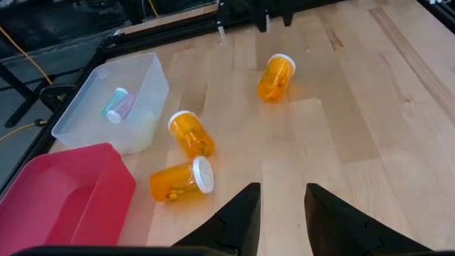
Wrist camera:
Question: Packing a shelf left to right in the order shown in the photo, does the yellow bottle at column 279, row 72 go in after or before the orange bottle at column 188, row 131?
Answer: after

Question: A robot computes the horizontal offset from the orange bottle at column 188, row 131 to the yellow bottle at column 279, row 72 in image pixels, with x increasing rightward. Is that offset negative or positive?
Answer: positive

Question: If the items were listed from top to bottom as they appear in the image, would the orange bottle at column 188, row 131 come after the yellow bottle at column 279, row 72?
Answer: yes

